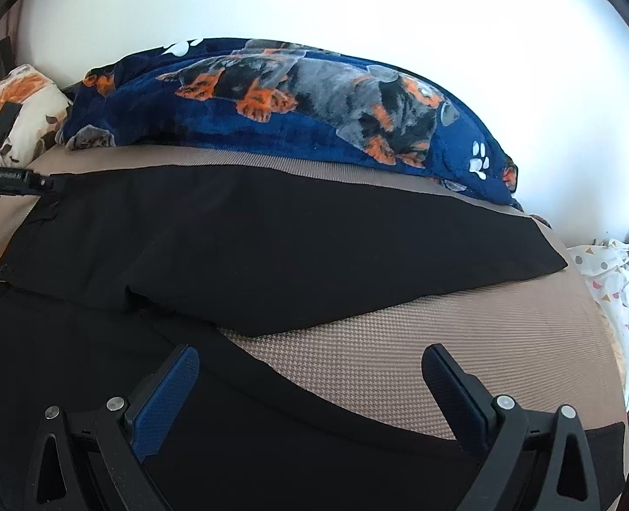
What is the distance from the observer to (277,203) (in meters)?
0.250

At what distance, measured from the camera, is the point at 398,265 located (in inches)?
9.09

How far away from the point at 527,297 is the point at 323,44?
50.5 cm

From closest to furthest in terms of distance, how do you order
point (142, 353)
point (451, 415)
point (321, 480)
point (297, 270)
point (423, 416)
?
point (451, 415)
point (321, 480)
point (142, 353)
point (423, 416)
point (297, 270)

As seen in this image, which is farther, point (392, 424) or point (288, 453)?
point (392, 424)

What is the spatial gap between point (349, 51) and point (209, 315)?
1.554 feet

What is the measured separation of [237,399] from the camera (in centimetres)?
12.4

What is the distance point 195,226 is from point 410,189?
0.290 m

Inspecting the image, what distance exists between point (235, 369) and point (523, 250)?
1.337 feet

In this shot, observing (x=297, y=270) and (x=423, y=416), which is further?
(x=297, y=270)

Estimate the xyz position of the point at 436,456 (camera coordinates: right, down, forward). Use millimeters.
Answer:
(76, 122, 116)

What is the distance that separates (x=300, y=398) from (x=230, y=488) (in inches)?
2.60

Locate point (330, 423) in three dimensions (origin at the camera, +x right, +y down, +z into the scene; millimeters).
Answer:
(9, 93, 125)

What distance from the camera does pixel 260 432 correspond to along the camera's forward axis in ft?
0.374

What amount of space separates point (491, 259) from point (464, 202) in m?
0.114

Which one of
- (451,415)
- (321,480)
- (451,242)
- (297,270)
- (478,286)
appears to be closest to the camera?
(451,415)

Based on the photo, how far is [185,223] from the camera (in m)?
0.207

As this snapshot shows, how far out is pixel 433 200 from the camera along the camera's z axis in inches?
12.92

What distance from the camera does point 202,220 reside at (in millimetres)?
213

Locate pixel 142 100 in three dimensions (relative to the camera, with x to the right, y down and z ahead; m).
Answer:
(-0.259, -0.241, 0.291)

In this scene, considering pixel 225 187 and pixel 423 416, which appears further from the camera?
pixel 225 187

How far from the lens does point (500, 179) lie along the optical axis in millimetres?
424

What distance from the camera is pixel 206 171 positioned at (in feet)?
0.877
